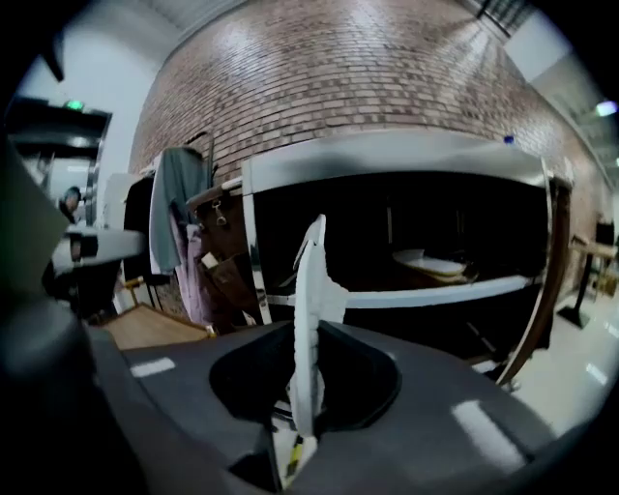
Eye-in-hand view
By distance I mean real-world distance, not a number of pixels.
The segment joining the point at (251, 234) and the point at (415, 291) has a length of 35.2 centimeters.
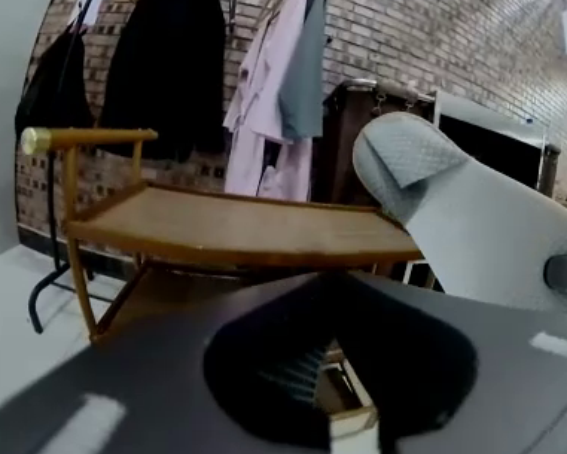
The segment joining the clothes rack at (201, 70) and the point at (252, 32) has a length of 34.5 centimeters.
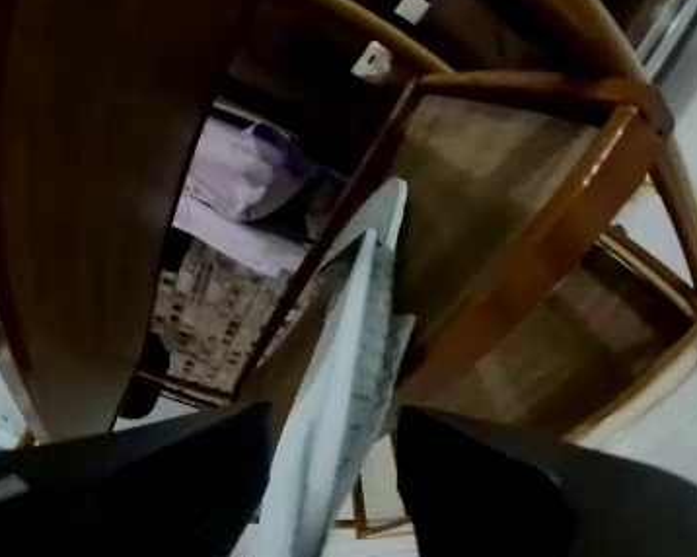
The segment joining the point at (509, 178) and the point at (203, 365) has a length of 144.3 centimeters.
